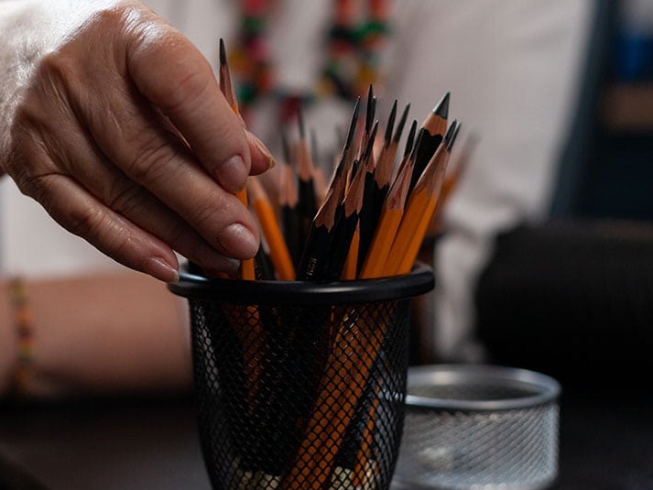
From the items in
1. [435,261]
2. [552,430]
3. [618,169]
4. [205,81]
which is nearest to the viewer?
[205,81]

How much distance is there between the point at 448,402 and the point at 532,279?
282 millimetres

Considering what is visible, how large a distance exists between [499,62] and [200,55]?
0.65 meters

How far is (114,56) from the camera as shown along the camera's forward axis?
14.7 inches

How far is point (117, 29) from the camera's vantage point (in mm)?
374

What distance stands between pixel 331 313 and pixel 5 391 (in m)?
0.38

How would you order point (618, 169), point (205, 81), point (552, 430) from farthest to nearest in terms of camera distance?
point (618, 169) > point (552, 430) > point (205, 81)

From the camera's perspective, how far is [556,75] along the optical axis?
1.03m

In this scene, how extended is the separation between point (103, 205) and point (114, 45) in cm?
6

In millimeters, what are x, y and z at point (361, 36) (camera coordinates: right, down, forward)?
(34, -206, 1015)

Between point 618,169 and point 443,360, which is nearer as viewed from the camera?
point 443,360

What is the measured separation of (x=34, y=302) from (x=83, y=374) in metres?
0.07

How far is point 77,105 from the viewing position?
1.25 ft

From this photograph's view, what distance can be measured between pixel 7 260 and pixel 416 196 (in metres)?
0.82

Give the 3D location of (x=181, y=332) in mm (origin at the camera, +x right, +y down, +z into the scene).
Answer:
(-107, 65, 754)

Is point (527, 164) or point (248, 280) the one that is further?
point (527, 164)

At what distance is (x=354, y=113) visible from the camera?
40cm

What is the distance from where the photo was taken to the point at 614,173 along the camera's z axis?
12.8 ft

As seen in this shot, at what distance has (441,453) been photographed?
506 mm

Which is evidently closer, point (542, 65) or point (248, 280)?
point (248, 280)

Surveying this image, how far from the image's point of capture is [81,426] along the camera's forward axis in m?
0.66

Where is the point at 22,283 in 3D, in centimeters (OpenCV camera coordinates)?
(-22, 3, 74)

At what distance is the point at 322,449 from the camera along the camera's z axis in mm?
420
